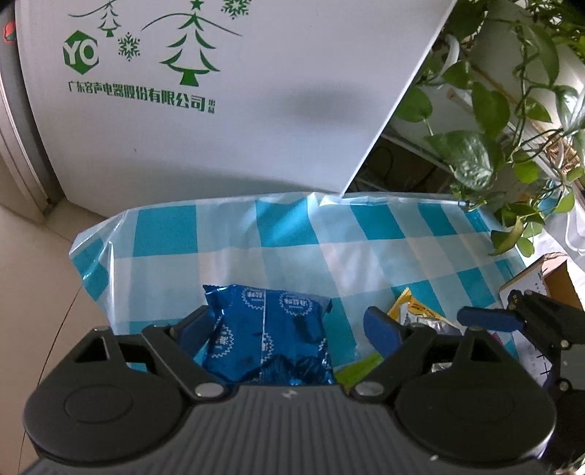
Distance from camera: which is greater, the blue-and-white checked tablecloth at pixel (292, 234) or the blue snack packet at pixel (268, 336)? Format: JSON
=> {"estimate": "blue-and-white checked tablecloth"}
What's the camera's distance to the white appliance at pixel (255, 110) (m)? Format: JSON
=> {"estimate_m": 0.226}
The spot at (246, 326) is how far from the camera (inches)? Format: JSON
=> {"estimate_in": 4.9}
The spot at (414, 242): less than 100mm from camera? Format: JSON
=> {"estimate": false}
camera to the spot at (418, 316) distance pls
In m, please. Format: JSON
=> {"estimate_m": 0.210}
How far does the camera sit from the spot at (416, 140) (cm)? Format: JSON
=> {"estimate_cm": 50.5}
